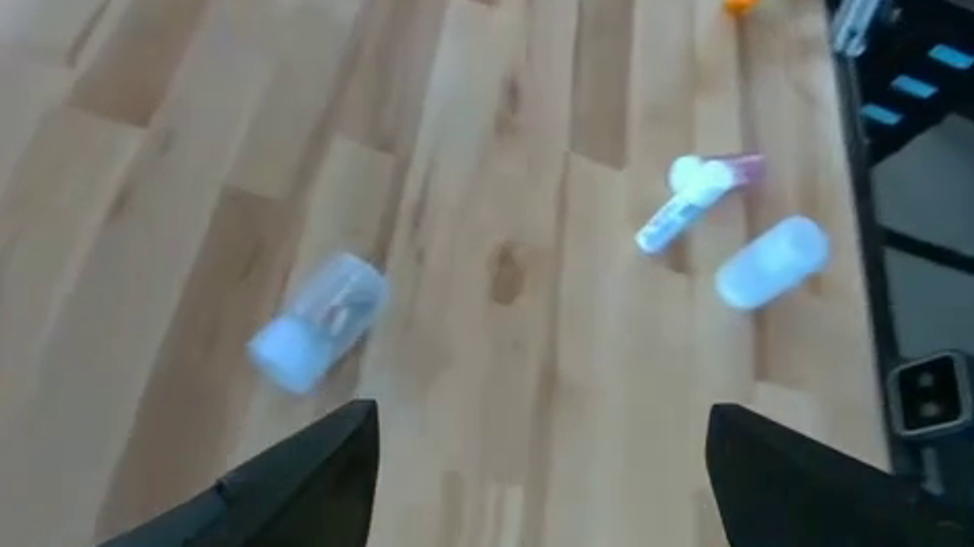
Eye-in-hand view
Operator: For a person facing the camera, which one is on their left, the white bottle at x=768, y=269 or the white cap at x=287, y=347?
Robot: the white bottle
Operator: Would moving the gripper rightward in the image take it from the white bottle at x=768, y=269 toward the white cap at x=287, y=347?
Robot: no
